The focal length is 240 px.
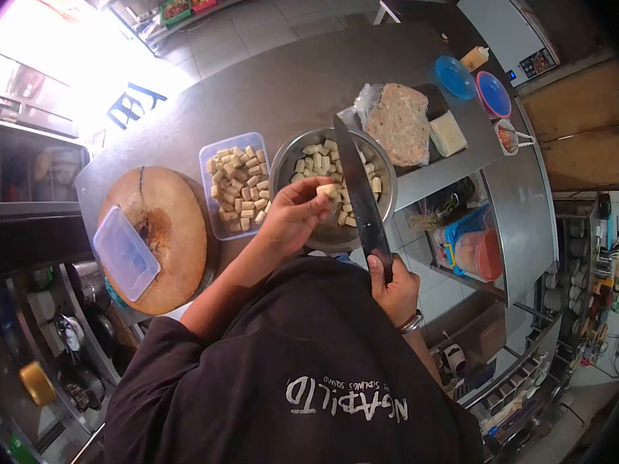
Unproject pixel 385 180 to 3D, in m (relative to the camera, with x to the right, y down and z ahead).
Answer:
(0.179, -0.120, 0.529)

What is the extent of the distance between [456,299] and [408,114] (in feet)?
4.708

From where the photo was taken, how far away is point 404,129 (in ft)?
1.803

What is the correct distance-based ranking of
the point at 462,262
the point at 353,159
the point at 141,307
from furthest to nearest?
the point at 462,262 > the point at 141,307 > the point at 353,159

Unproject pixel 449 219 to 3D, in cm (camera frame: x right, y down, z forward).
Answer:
(78.1, -6.9, 116.5)

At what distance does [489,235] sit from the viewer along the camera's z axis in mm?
918

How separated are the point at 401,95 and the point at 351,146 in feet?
1.475

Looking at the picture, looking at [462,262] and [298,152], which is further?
[462,262]

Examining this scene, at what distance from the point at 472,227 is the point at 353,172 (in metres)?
1.155

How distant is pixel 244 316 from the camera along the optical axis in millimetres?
328

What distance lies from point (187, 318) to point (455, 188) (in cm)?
129.1

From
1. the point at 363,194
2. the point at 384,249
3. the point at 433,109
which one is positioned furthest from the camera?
the point at 433,109

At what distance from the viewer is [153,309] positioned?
1.646 feet

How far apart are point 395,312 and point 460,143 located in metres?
0.528

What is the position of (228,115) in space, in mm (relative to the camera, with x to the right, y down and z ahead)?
(-220, -323, 574)

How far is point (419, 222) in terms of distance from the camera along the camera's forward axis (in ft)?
4.526

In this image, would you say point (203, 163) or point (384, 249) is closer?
point (384, 249)

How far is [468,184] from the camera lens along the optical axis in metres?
1.085

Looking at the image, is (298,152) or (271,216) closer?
(271,216)

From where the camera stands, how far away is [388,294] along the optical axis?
33.6cm

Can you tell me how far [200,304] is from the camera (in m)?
0.361

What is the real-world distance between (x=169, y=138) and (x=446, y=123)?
0.786 m

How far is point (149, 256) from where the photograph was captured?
496 mm
